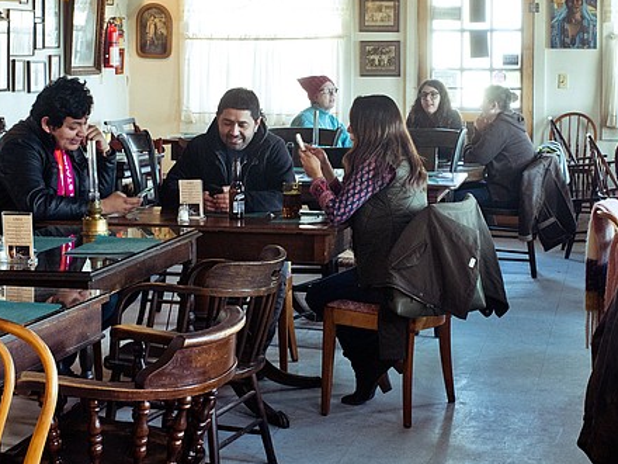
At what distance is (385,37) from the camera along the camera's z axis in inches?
460

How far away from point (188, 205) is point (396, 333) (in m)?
1.15

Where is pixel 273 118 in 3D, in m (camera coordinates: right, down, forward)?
(-0.33, -1.05, 11.86)

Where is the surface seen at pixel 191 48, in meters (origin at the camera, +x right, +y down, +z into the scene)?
(-1.10, -1.71, 11.93)

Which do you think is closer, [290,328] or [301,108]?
[290,328]

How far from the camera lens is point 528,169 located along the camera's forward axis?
28.8 feet

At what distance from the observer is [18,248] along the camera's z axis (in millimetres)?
4562

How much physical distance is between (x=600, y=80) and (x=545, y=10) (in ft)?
2.61

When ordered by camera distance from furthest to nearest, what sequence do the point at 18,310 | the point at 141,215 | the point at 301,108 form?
the point at 301,108 > the point at 141,215 > the point at 18,310

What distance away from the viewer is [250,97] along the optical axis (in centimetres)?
608

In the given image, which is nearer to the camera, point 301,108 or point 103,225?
point 103,225

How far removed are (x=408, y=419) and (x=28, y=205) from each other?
181cm

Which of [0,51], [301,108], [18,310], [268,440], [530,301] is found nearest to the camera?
[18,310]

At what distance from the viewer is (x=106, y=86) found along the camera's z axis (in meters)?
11.6

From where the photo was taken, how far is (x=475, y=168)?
8930 millimetres

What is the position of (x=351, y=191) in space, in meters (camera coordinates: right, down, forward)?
(0.18, -0.17, 5.48)

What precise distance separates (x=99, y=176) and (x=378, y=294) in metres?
1.69

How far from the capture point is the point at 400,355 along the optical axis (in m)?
5.28

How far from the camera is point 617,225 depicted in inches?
169

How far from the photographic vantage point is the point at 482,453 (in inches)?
195

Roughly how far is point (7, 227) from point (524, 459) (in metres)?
2.10

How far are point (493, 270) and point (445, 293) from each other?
379mm

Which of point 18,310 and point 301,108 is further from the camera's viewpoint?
point 301,108
